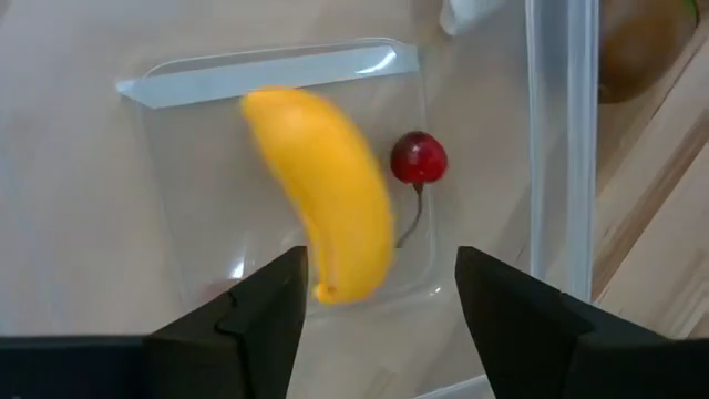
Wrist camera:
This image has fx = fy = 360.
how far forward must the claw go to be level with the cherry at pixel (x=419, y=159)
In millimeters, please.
Roughly 56 millimeters.
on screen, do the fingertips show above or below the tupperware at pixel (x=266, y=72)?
The fingertips appear below the tupperware at pixel (x=266, y=72) in the photo.
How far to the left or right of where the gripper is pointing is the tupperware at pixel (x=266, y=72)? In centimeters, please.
Roughly 4.8 centimeters to the left for the tupperware at pixel (x=266, y=72).
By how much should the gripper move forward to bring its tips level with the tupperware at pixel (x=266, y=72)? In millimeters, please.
Estimated 64 millimeters.
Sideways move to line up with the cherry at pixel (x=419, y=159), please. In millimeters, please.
17 millimeters to the right, more or less.
